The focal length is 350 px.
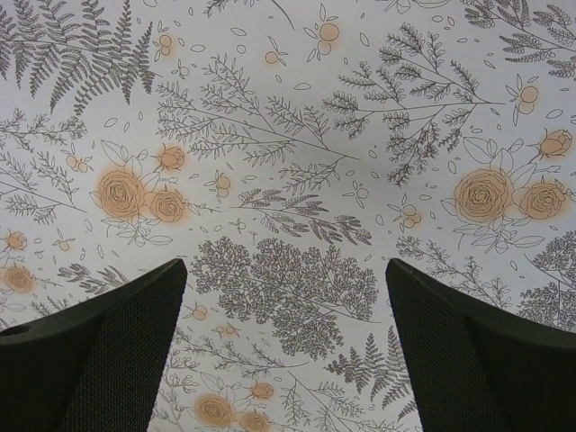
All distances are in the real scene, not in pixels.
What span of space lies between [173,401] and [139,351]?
284mm

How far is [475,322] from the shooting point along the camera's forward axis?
81 mm

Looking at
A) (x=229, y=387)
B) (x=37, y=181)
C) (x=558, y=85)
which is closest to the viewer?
(x=558, y=85)

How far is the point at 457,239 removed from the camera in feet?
0.865

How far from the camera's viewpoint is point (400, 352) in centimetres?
29.5

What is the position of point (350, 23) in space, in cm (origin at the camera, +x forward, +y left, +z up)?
(23.5, -4.2, 13.1)

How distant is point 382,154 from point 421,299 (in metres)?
0.163

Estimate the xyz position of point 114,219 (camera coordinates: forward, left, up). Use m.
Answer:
(0.297, 0.146, 0.001)

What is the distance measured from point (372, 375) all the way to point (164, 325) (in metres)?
0.236

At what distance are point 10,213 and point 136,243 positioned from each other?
0.119 m

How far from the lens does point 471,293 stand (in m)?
0.273

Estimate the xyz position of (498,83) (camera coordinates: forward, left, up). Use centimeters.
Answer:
(23.2, -13.9, 9.1)

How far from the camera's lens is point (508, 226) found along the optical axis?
25.6cm

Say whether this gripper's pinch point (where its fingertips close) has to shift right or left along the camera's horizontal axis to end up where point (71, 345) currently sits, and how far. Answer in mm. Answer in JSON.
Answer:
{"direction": "left", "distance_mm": 43}

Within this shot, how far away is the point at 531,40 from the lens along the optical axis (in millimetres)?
223

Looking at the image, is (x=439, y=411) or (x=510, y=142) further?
(x=510, y=142)

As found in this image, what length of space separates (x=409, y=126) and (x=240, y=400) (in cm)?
28.1

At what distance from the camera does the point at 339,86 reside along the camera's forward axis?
246mm

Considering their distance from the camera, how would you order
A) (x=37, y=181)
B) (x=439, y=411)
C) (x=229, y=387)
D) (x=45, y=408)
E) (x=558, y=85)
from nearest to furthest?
(x=45, y=408), (x=439, y=411), (x=558, y=85), (x=37, y=181), (x=229, y=387)

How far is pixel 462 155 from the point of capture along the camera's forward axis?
0.247 m

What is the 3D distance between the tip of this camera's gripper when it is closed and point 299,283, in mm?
145

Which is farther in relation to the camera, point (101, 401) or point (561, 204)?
point (561, 204)

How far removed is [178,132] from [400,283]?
0.208 meters

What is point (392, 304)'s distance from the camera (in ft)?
0.466

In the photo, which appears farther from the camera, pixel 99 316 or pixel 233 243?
pixel 233 243

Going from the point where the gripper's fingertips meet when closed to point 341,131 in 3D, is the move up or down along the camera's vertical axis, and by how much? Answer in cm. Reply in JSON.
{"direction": "up", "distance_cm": 8.2}

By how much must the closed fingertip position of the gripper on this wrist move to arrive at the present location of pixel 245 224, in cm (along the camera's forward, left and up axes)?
(13.3, 3.3, 1.6)
